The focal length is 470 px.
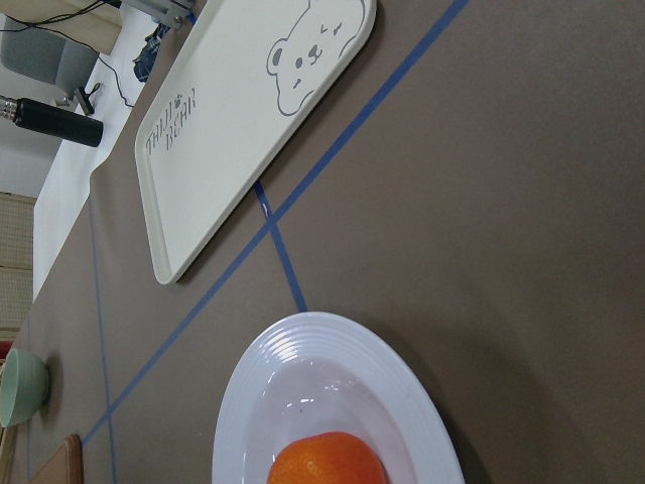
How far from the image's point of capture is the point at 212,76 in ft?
1.76

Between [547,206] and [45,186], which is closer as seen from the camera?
[547,206]

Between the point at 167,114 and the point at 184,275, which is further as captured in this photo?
the point at 167,114

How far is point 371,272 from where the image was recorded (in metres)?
0.32

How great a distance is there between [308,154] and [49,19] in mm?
1127

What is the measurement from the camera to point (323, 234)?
36.2 centimetres

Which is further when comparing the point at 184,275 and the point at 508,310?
the point at 184,275

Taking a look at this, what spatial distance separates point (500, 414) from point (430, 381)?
0.04m

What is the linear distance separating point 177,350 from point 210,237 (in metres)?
0.13

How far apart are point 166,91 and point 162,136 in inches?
2.48

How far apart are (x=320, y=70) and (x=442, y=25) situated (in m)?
0.12

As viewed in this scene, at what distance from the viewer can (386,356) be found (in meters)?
0.25

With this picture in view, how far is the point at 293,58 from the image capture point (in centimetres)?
42.2

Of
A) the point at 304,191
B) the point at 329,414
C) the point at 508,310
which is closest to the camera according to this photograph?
the point at 508,310

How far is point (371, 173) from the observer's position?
33.4 centimetres

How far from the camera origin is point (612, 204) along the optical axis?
219mm

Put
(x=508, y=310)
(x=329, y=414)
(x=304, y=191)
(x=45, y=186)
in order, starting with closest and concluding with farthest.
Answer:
(x=508, y=310) → (x=329, y=414) → (x=304, y=191) → (x=45, y=186)

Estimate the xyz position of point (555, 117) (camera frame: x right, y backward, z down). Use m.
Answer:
(0.122, -0.244, -0.065)

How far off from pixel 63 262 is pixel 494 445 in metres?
0.86

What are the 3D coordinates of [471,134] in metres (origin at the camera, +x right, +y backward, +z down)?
(0.088, -0.280, -0.064)

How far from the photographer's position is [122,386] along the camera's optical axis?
0.60 metres

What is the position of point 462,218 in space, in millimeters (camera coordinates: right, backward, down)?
(82, -276, -13)

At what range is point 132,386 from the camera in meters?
0.58
